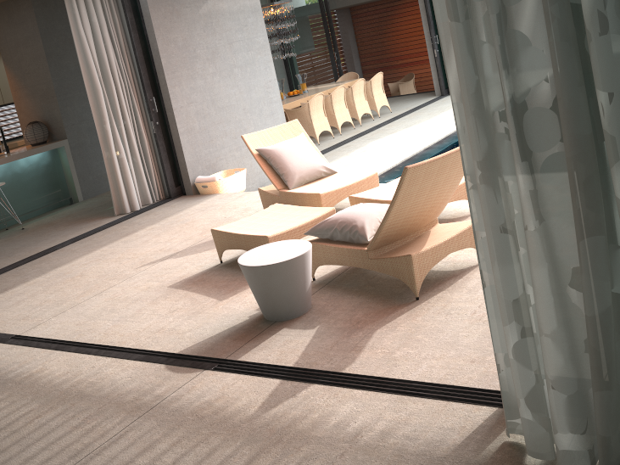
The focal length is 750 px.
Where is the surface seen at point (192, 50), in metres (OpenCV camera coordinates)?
(-1.49, -2.31, 9.31)

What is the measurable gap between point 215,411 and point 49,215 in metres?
6.99

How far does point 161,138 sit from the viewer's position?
360 inches

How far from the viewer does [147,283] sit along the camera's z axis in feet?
19.8

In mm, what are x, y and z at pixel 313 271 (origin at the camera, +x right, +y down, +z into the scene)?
(22, 268, 5243)

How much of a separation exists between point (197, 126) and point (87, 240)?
2162 millimetres

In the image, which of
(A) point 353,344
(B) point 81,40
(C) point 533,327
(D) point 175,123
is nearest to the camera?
(C) point 533,327

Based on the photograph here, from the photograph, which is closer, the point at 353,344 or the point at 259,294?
the point at 353,344

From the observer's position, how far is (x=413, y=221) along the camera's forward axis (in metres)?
4.79

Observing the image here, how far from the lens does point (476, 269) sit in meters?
4.84

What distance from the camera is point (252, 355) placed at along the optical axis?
4.29 metres

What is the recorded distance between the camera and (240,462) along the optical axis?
3231 mm

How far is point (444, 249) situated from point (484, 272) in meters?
1.85

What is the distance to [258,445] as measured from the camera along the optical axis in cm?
333

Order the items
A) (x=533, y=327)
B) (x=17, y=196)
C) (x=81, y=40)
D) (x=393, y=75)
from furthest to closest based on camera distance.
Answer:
1. (x=393, y=75)
2. (x=17, y=196)
3. (x=81, y=40)
4. (x=533, y=327)

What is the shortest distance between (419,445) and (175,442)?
112 centimetres

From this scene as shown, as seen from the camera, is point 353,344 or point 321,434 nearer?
point 321,434

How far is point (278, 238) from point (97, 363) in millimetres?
1622

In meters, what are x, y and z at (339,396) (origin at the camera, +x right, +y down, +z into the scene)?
(0.14, 0.75, 3.59)

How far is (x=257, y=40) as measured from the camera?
10360 millimetres

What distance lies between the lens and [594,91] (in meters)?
2.38

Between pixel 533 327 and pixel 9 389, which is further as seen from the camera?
pixel 9 389

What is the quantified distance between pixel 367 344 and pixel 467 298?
711mm
